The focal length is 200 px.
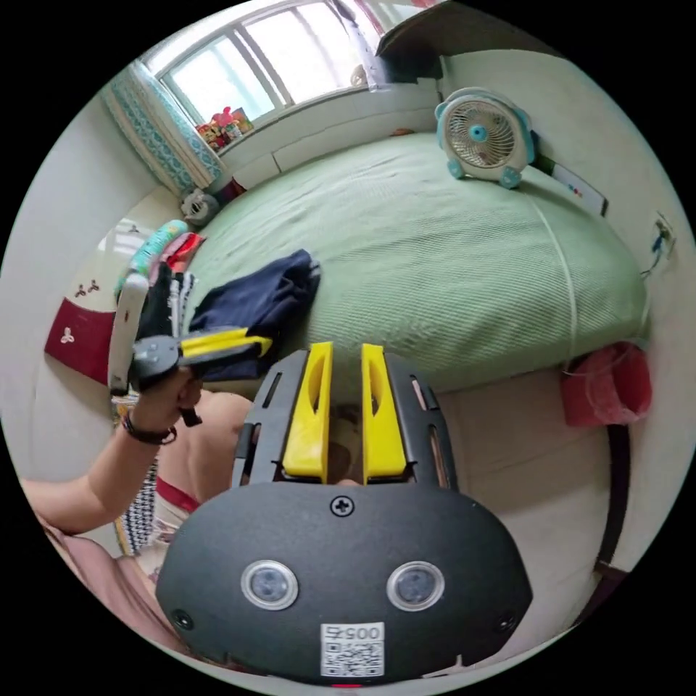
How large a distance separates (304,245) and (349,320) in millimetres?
306

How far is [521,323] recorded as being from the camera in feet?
0.847

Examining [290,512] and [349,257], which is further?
[349,257]

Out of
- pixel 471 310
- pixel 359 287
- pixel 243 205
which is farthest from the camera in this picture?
pixel 243 205

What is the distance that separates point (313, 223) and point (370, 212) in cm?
18.4

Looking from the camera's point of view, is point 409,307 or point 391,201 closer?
point 409,307

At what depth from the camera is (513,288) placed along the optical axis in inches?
10.48

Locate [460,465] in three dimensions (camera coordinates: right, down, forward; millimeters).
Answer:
(397, 399, 594)

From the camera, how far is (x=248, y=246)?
65.4 centimetres

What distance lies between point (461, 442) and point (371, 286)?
0.632 metres

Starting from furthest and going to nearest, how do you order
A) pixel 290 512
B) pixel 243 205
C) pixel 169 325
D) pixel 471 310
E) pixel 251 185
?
pixel 251 185 → pixel 243 205 → pixel 169 325 → pixel 471 310 → pixel 290 512

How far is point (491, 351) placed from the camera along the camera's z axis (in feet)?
0.925

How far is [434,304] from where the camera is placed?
31.3 cm

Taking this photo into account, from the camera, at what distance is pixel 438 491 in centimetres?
4.8

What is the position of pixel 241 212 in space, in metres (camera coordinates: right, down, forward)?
(-0.682, -0.891, 0.999)

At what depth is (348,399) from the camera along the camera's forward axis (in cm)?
39.2

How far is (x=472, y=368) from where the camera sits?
29.9 centimetres

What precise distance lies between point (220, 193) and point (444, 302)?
6.913ft

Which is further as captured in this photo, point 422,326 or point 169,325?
point 169,325

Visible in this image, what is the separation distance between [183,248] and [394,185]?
1288mm

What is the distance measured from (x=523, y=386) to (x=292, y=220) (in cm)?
105.9

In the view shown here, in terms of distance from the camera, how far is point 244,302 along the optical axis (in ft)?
1.616

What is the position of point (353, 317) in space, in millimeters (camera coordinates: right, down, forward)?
(7, -64, 350)
